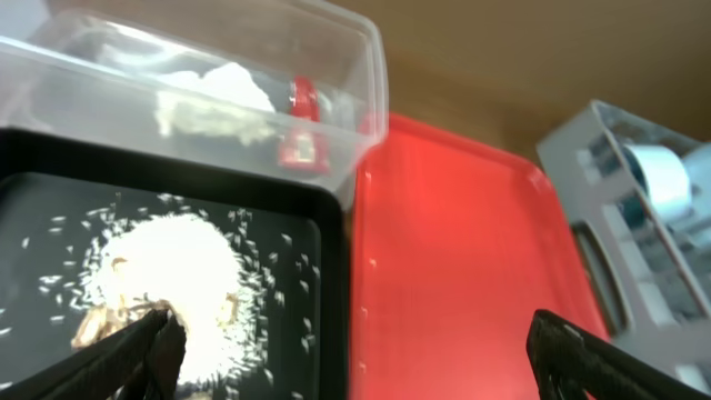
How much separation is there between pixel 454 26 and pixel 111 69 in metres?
0.503

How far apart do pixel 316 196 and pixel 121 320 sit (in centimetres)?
17.1

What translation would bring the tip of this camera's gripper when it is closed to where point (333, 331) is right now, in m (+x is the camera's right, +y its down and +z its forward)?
(-0.016, 0.067, 0.182)

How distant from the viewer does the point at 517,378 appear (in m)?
0.335

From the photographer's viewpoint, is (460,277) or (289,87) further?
(289,87)

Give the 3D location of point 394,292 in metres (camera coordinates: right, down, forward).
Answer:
(0.036, 0.085, 0.337)

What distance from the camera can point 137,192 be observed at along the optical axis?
0.298 metres

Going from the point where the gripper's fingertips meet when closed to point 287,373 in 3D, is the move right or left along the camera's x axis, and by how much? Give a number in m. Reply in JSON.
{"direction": "left", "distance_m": 0.050}

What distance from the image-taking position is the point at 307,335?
28.8cm

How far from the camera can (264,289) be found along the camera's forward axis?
0.294 m

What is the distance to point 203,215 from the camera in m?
0.309

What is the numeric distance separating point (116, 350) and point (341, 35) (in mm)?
392

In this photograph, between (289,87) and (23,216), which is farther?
(289,87)

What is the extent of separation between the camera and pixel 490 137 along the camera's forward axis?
55.1 centimetres

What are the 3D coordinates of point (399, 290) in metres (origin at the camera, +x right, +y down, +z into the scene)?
(0.041, 0.084, 0.340)

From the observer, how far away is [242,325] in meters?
0.273

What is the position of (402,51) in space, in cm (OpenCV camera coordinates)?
(7.7, -24.9, 59.6)

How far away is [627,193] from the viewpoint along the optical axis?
1.414 ft

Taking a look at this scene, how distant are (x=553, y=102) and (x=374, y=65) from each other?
50.2 cm

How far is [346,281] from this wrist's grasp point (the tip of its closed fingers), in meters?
0.195

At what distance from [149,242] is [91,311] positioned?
60 mm

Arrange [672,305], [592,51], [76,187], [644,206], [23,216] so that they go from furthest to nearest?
[592,51] → [644,206] → [672,305] → [76,187] → [23,216]

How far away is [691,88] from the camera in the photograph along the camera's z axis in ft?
2.190

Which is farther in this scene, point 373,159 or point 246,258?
point 373,159

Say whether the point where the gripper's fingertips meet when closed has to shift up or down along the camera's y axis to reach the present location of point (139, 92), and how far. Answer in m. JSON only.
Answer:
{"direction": "up", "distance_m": 0.109}

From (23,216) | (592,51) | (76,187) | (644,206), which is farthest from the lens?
(592,51)

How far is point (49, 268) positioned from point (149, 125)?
123mm
